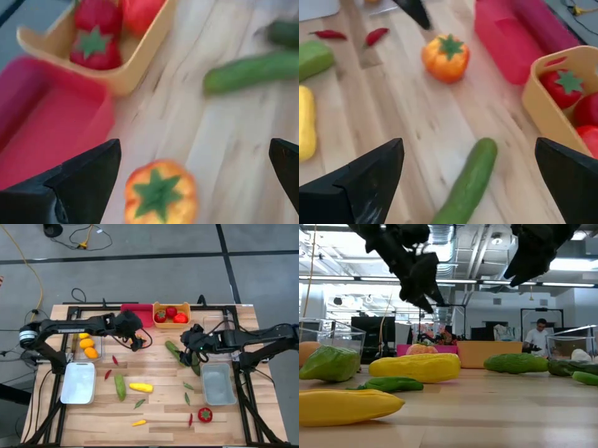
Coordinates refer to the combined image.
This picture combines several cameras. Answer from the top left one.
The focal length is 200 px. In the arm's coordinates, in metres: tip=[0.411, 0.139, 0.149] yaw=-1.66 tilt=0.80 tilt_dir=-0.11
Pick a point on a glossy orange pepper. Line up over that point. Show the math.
Glossy orange pepper: at (157, 192)
Going straight down, the gripper lands at: (185, 177)
Offset right in the image ≈ -0.026 m
Offset up in the image ≈ -0.014 m
Image right, in the arm's axes = (cos(yaw), sin(yaw)) = (cos(-1.66), sin(-1.66)) = (-0.089, -0.996)
Image up, in the arm's axes = (-sin(yaw), cos(yaw)) = (0.996, -0.089)
Move = offset right * image right + offset up * image up = -0.026 * (-0.089, -0.996) + (-0.014) * (0.996, -0.089) = (-0.012, 0.027) m
Goal = tip + move = (0.411, 0.139) + (-0.012, 0.027) = (0.399, 0.166) m
Length of the move = sqrt((-0.012)^2 + 0.027^2) = 0.030 m
Lined up already (within 0.02 m)? 0.030 >= 0.02, so no
